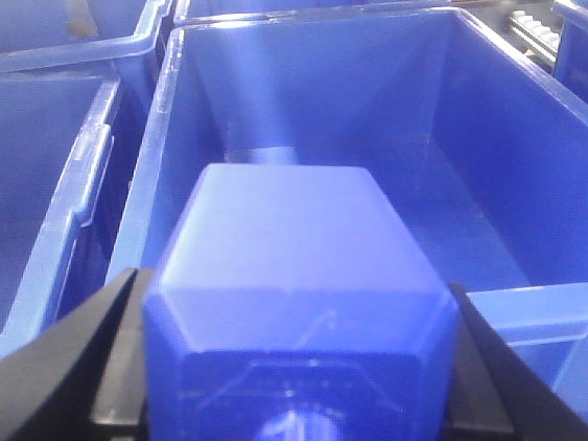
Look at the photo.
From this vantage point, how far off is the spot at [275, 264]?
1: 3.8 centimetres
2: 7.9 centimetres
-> 2
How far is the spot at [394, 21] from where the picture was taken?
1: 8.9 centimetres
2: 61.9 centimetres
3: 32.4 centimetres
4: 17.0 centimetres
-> 2
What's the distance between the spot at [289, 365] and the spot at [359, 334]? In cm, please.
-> 1.0 centimetres
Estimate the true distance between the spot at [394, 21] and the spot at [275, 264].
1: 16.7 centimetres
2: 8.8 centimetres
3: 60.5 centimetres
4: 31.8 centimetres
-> 3
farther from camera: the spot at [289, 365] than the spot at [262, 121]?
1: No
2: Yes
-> 1
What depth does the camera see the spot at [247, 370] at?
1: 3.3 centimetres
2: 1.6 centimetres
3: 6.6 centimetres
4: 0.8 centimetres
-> 3
